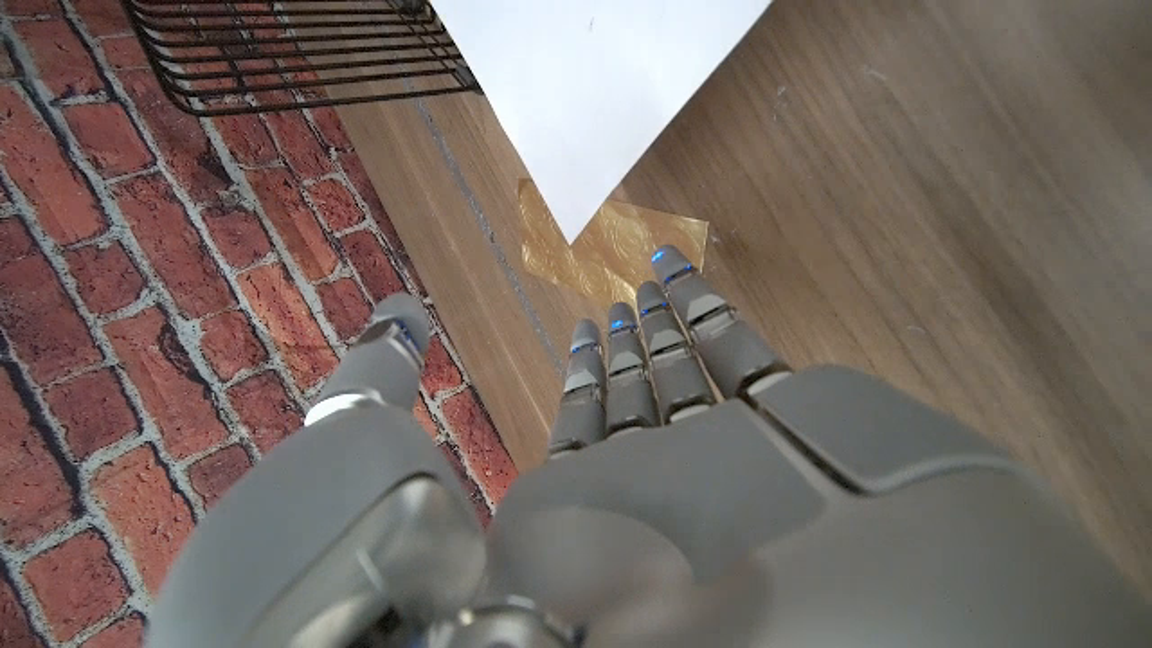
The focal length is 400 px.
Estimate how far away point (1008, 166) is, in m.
0.128
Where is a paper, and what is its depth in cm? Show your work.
Location: (602, 267)
Endpoints: (594, 299), (616, 202)
Apparent span = sqrt((616 - 594)**2 + (299 - 202)**2) = 99 px
Real span ~ 7.4 cm
Distance from the camera = focal length * real span / apparent span = 400 * 7.4 / 99 = 29.9 cm
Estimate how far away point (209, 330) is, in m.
0.513
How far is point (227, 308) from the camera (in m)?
0.526
